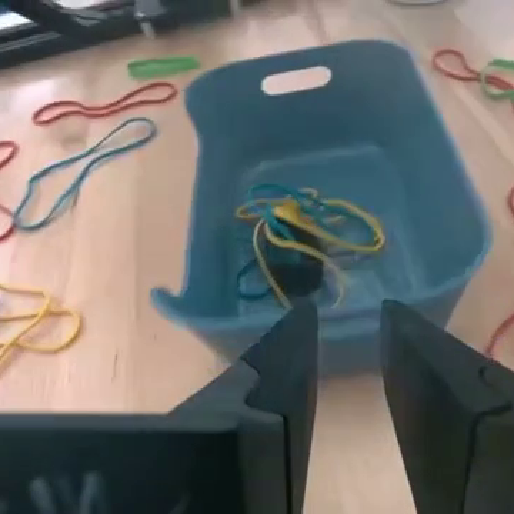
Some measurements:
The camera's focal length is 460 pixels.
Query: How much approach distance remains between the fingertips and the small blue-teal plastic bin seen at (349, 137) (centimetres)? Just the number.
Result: 25.5
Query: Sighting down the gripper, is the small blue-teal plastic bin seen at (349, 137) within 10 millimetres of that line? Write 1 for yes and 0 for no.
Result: 0
